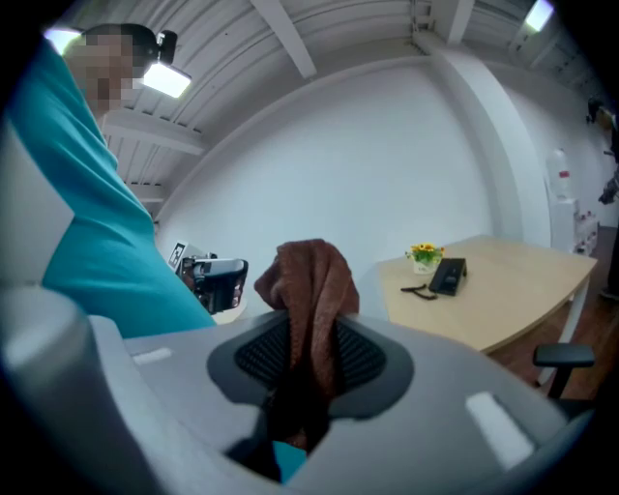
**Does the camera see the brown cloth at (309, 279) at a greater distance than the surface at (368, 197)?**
No.

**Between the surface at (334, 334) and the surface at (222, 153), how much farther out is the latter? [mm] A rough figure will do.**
1534

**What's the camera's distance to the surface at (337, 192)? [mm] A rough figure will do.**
1216

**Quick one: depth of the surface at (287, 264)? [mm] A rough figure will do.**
105

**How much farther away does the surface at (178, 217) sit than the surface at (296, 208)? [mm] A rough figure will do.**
793

